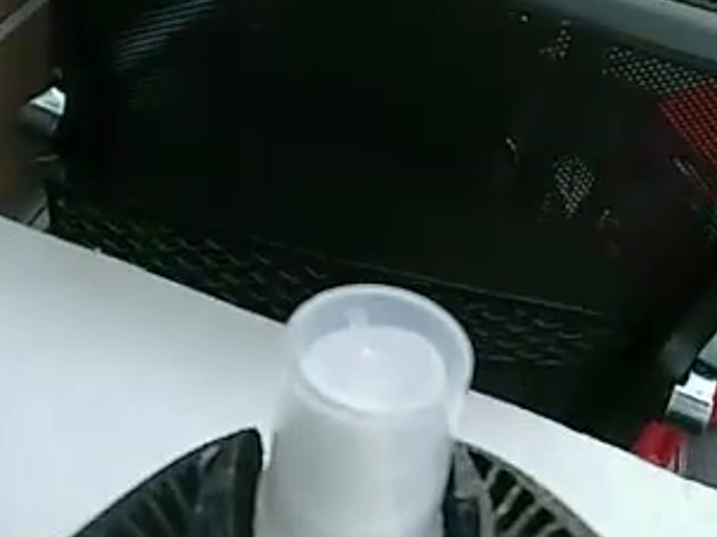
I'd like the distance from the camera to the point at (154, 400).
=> 44.6 cm.
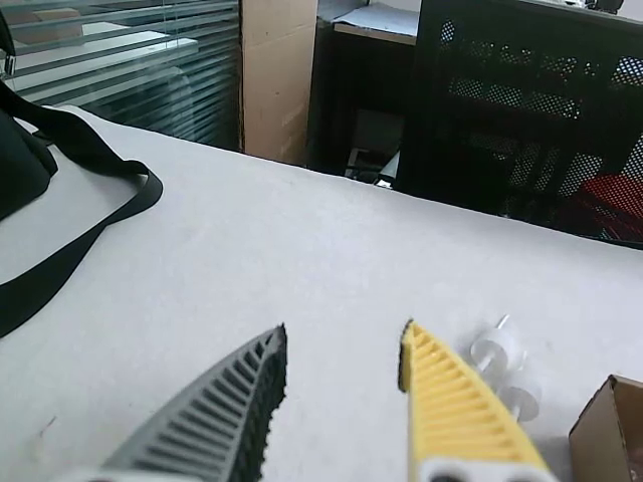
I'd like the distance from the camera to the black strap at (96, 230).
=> 35.1 cm.
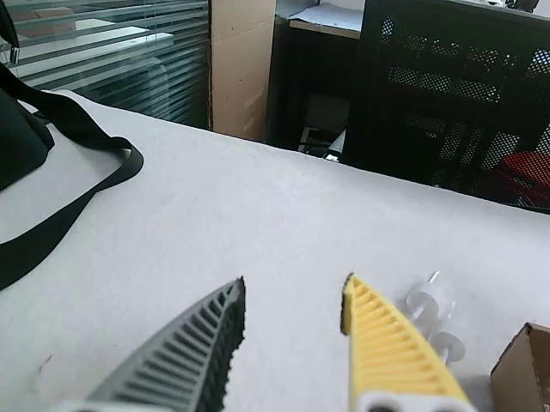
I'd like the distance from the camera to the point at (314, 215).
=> 37.9 cm.
